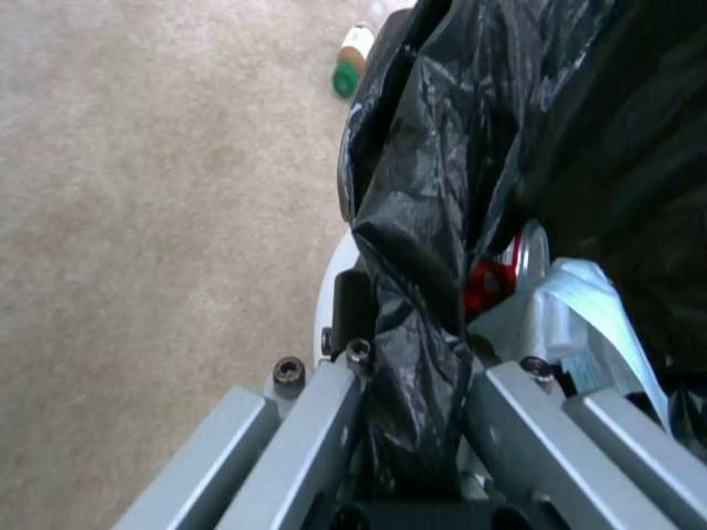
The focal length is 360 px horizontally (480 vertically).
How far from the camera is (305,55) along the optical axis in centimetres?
58.6

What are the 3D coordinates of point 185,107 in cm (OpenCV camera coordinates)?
(-22.2, -15.5, 48.3)

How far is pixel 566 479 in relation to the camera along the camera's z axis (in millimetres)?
68

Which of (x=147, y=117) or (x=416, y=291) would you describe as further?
(x=147, y=117)

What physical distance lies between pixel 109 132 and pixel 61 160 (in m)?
0.056

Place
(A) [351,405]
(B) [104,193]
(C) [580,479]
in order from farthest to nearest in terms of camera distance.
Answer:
(B) [104,193] > (A) [351,405] > (C) [580,479]

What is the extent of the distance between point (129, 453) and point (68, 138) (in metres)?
0.288

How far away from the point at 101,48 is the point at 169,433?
395 millimetres

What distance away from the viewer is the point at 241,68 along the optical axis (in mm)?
538

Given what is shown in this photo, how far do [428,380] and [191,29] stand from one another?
585mm

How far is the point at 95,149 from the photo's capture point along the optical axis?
0.427 metres

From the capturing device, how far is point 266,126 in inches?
20.26

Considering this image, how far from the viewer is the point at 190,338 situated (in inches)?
15.22

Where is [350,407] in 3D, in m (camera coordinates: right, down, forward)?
(0.000, 0.028, 0.091)

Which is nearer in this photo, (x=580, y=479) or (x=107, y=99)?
(x=580, y=479)

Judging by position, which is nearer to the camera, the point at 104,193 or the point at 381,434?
the point at 381,434

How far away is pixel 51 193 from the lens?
39.4 centimetres

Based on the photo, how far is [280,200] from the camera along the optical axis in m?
0.483

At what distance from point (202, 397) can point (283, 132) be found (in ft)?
0.958

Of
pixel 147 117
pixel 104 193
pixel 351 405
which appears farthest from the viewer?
pixel 147 117

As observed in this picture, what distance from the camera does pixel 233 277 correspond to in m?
0.426

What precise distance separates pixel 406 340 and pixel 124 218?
16.42 inches

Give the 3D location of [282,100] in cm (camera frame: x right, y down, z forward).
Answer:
(-10.2, -18.1, 53.9)
